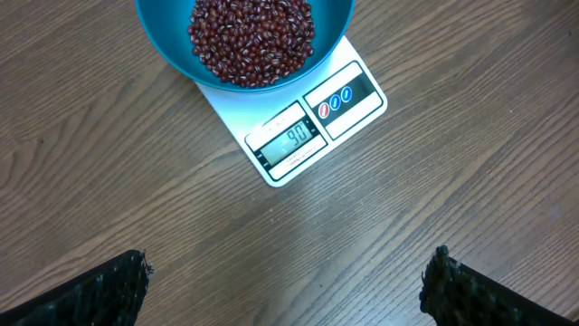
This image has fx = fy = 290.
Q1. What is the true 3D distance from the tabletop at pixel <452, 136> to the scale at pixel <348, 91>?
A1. about 129 mm

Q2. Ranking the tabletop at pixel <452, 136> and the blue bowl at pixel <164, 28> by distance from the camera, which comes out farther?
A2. the tabletop

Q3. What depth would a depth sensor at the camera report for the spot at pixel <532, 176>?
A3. about 324 mm

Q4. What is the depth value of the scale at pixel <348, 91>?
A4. about 303 mm

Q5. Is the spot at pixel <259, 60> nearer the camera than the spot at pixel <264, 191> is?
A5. yes

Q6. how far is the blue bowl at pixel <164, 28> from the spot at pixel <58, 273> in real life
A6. about 276 mm

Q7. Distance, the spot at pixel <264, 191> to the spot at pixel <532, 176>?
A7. about 298 mm

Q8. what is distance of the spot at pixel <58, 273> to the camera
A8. about 308 mm

